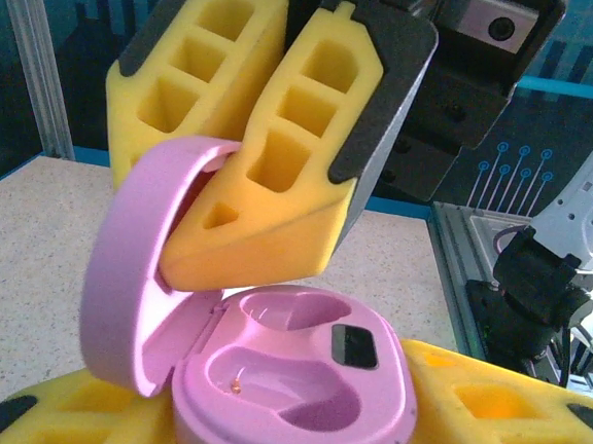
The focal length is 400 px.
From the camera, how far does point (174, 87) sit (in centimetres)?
8.0

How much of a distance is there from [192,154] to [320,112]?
3.0 centimetres

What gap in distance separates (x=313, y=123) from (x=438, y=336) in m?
0.461

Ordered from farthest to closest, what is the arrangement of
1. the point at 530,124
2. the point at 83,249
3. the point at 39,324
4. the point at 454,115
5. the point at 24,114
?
the point at 24,114 > the point at 530,124 > the point at 83,249 > the point at 39,324 > the point at 454,115

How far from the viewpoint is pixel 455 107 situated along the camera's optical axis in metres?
0.113

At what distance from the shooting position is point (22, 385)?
1.216 feet

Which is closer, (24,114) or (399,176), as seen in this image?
(399,176)

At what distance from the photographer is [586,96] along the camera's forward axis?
609 mm

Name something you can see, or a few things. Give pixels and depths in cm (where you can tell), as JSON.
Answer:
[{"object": "lid", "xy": [130, 275], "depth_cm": 4.7}, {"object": "pink charging case", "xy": [294, 389], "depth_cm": 6.9}, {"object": "small dark window", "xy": [354, 345]}]

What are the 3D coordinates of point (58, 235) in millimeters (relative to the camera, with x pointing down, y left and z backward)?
(19, 329, -547)

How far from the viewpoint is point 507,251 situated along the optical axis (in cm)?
41.8

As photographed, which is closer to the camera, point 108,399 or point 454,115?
point 108,399

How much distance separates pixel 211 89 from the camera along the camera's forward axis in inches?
3.09

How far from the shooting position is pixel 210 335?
0.075 metres

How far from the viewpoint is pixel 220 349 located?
7.1 centimetres

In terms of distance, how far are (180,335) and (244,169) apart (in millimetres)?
32

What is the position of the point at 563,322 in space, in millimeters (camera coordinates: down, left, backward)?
(96, -256, -384)

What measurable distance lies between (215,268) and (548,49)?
0.687 m
